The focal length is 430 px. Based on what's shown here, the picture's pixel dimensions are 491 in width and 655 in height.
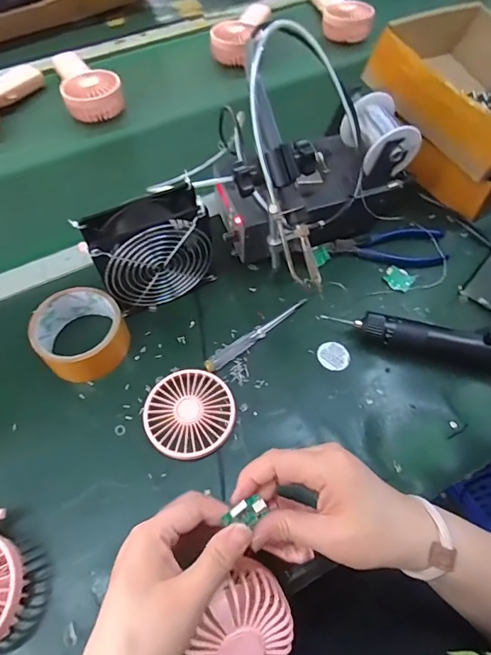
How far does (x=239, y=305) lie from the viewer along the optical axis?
0.496 metres

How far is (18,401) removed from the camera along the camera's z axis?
0.444 metres

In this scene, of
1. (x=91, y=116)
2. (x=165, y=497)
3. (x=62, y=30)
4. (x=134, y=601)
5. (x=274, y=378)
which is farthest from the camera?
(x=62, y=30)

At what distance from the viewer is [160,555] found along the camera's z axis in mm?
275

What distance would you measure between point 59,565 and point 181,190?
36.5 centimetres

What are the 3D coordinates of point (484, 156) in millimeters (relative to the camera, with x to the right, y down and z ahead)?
(263, -187, 476)

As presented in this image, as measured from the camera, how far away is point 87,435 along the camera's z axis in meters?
0.425

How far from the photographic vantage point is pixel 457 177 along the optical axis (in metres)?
0.521

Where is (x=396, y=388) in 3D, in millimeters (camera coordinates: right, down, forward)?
(157, 63, 451)

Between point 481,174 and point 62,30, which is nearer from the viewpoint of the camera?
point 481,174

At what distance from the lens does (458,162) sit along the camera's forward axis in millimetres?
504

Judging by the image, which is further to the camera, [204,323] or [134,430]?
[204,323]

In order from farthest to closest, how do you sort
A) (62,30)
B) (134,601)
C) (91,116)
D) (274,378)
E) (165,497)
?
(62,30)
(91,116)
(274,378)
(165,497)
(134,601)

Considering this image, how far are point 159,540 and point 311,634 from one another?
14.9 centimetres

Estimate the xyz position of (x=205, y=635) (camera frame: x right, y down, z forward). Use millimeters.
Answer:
(-27, 207, 293)

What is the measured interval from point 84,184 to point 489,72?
0.618m

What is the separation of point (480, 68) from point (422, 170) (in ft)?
0.613

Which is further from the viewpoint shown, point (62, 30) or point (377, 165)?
point (62, 30)

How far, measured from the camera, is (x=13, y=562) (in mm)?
336

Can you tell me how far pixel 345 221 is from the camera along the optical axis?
0.541m

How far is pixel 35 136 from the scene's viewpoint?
68.7cm

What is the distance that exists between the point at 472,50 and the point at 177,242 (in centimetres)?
50.5

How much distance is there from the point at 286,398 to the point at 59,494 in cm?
23.1
